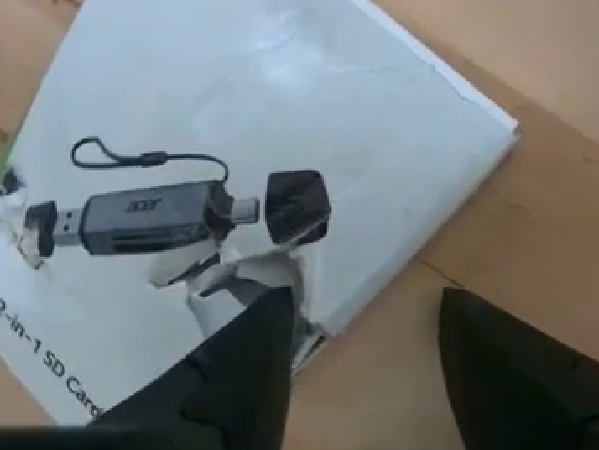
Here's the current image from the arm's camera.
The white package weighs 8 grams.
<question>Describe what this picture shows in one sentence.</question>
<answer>A torn white package printed with a picture of a grey Acer card reader lies on a light brown surface, with two dark gripper fingers reaching in from the bottom edge.</answer>
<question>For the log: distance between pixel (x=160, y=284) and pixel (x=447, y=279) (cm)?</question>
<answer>5.8</answer>
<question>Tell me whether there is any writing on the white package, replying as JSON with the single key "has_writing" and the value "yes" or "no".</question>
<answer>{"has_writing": "yes"}</answer>
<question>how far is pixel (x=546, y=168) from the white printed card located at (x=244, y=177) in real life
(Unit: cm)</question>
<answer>5.5</answer>
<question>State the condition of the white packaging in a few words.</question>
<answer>Torn and creased</answer>
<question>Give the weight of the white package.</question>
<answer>8 grams</answer>
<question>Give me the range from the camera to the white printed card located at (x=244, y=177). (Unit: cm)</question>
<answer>10.3</answer>
